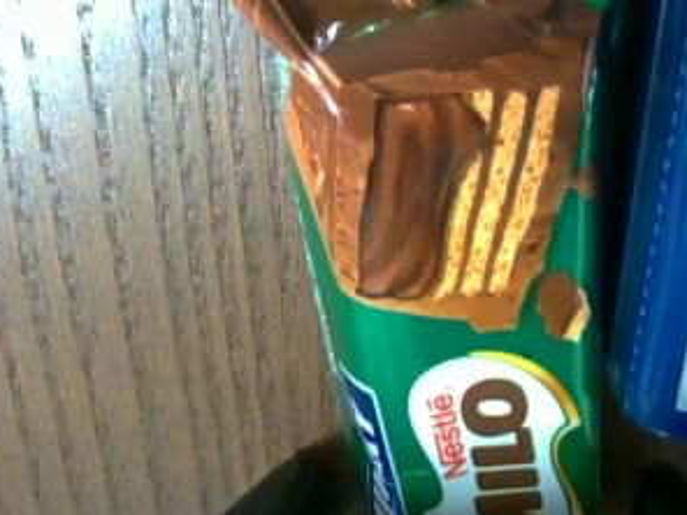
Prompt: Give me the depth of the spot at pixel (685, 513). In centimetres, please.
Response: Roughly 7.4 centimetres.

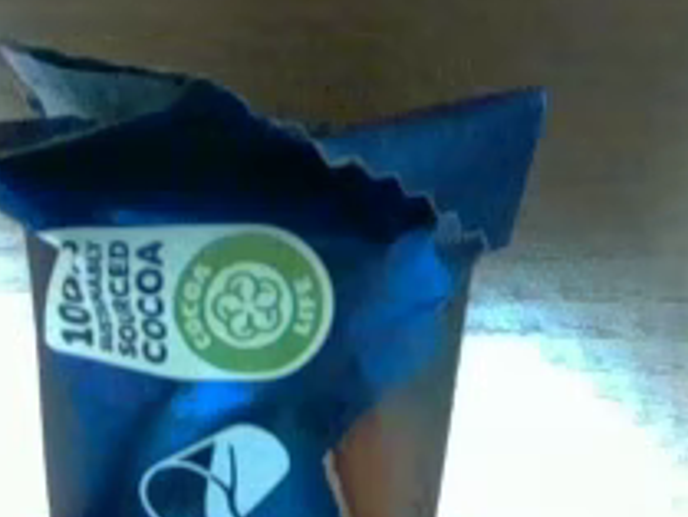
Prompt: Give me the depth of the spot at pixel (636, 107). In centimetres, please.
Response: Roughly 10.2 centimetres.

